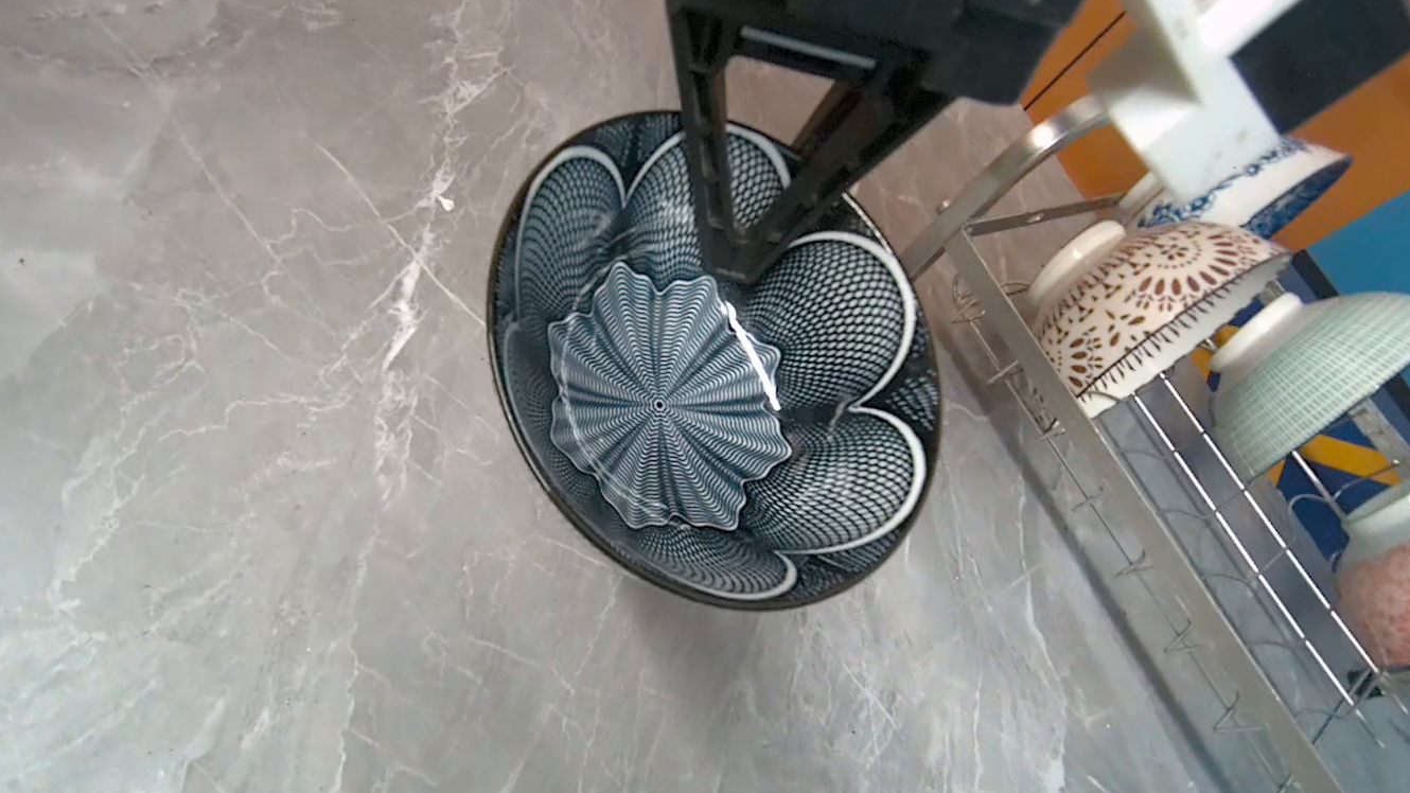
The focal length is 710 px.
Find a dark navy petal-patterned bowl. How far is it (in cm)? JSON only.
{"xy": [725, 418], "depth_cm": 20.5}
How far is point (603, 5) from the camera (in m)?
0.42
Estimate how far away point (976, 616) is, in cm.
34.6
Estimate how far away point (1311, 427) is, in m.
0.34
